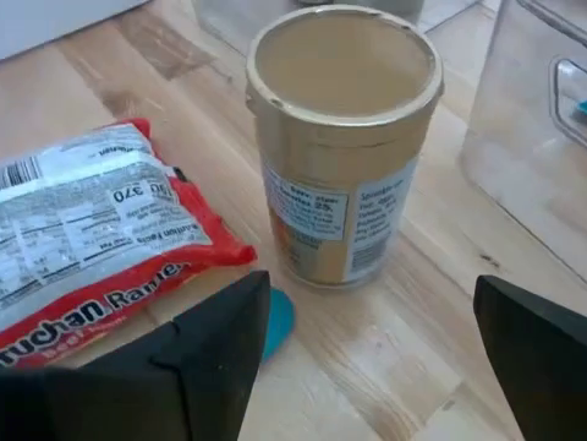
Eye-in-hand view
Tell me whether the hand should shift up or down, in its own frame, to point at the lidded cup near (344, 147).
It's up in the gripper's frame.
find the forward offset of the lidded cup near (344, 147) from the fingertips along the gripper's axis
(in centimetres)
1.2 cm along the approach axis.
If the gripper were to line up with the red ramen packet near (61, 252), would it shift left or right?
Left, I think.
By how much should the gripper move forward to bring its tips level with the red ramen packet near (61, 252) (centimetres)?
About 4.3 cm.
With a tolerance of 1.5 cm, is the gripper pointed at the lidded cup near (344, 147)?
no
